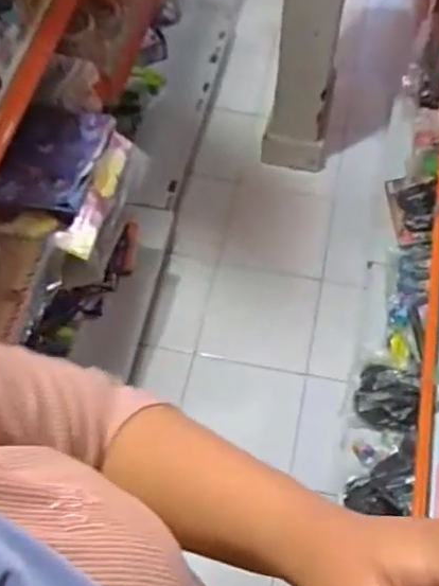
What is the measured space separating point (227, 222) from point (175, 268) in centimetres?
27.4

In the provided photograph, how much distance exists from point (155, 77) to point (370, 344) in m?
1.066

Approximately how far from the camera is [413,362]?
1408mm

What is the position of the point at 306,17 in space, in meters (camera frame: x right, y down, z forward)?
(0.220, -0.678, 1.559)

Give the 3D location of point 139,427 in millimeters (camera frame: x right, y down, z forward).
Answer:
(-53, 89, 400)

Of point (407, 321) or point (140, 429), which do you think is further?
point (407, 321)

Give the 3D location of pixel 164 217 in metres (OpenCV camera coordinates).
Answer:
(-0.145, -0.200, 1.686)

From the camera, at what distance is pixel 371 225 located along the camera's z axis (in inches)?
66.94

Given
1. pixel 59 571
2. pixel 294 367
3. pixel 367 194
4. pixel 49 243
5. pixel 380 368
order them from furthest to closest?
pixel 367 194 → pixel 294 367 → pixel 380 368 → pixel 49 243 → pixel 59 571

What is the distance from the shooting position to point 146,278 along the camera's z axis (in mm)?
1646

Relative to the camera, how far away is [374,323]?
4.990ft

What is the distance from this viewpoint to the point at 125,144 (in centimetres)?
131.2

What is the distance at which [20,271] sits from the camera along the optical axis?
111.4 cm

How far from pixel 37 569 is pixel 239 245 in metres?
1.631

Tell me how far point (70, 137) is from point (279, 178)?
831 millimetres

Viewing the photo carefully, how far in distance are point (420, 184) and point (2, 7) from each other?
3.680 feet

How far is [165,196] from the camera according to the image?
5.648 feet

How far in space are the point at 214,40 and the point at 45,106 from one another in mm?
1068

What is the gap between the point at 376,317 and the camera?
5.012 ft

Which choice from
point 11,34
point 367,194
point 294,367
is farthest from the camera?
point 367,194

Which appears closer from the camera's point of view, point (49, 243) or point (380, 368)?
point (49, 243)

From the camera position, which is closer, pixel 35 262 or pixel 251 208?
pixel 35 262

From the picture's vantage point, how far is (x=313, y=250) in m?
1.763
